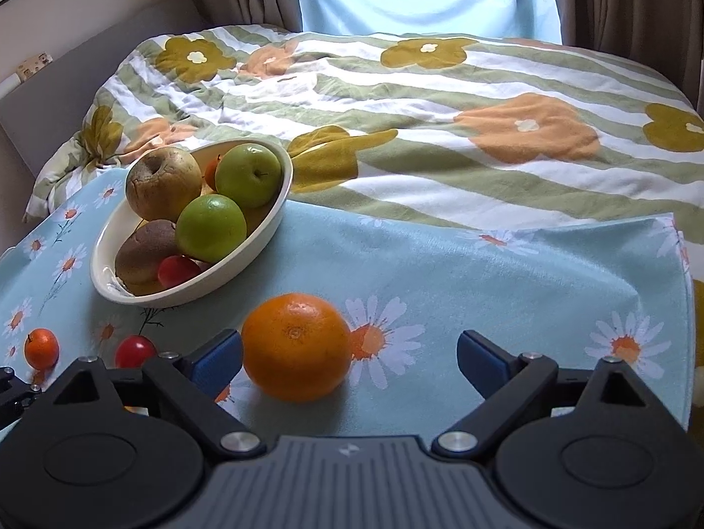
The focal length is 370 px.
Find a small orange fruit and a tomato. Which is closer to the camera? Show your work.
Small orange fruit: at (297, 343), depth ~ 16.8 cm
Tomato: at (134, 350), depth ~ 20.7 cm
Comparison: 16.8 < 20.7
Answer: small orange fruit
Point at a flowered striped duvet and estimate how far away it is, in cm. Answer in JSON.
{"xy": [487, 134], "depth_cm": 61.6}
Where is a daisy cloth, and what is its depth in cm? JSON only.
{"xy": [576, 294], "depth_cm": 19.2}
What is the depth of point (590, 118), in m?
0.59
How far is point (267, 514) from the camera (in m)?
0.04
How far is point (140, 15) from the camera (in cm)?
121.8
